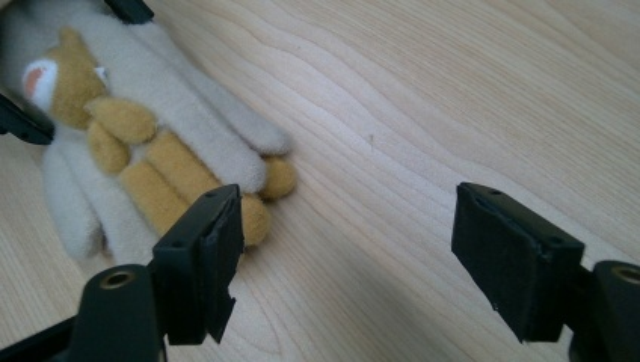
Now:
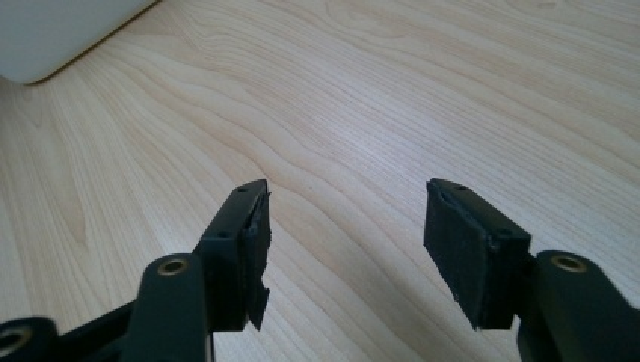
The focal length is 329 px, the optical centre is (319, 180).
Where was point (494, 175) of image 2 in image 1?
[452, 36]
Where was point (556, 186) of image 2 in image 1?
[498, 43]
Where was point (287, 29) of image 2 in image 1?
out of view
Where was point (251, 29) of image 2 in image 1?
out of view
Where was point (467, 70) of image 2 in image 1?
out of view
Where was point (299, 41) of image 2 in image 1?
out of view
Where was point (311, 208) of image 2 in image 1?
[301, 63]
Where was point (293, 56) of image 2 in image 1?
out of view
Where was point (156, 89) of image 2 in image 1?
out of view
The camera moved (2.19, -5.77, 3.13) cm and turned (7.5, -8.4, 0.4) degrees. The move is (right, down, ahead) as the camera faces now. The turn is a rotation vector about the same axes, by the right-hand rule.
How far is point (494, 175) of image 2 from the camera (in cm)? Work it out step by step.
Same point in image 1: (452, 36)
Lens distortion: small
Corrected for the turn = (452, 36) rotated by (-7.5, 8.4, -0.4) degrees = (503, 75)
Parallax in y = 75 - 175 = -100 px
Pixels from centre = 75 - 180 = -105 px
Depth = (focal length * move down - pixels from centre * move ahead) / parallax = (329 * (-5.77) - (-105) * 3.13) / (-100) = (-1898.33 - (-328.65)) / (-100) = -1569.68 / (-100) = 15.7 cm
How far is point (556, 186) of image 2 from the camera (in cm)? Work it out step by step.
Same point in image 1: (498, 43)
Lens distortion: small
Corrected for the turn = (498, 43) rotated by (-7.5, 8.4, -0.4) degrees = (555, 79)
Parallax in y = 79 - 186 = -107 px
Pixels from centre = 79 - 180 = -101 px
Depth = (focal length * move down - pixels from centre * move ahead) / parallax = (329 * (-5.77) - (-101) * 3.13) / (-107) = (-1898.33 - (-316.13)) / (-107) = -1582.2 / (-107) = 14.8 cm
